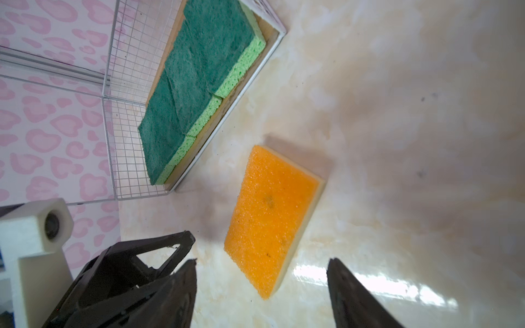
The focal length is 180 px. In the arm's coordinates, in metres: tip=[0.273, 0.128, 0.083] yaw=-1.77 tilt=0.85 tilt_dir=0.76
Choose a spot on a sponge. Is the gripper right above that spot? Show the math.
Sponge: pixel (273, 216)
Going straight down, the gripper lands at: (322, 229)
Offset right in the image ≈ -0.033 m
Offset up in the image ≈ 0.008 m
Image right, in the arm's axes = (cos(yaw), sin(yaw)) = (cos(-1.77), sin(-1.77)) = (-0.198, -0.980)
Image up, in the arm's axes = (-sin(yaw), cos(yaw)) = (0.980, -0.198)
Move = offset right × image right + offset up × image up = -0.033 × (-0.198, -0.980) + 0.008 × (0.980, -0.198) = (0.014, 0.031) m
Goal = tip + move = (0.273, 0.128) + (0.014, 0.031) = (0.287, 0.159) m
Length of the move = √(0.014² + 0.031²) = 0.034 m
Lined up (within 0.02 m)? 0.034 ≥ 0.02, so no
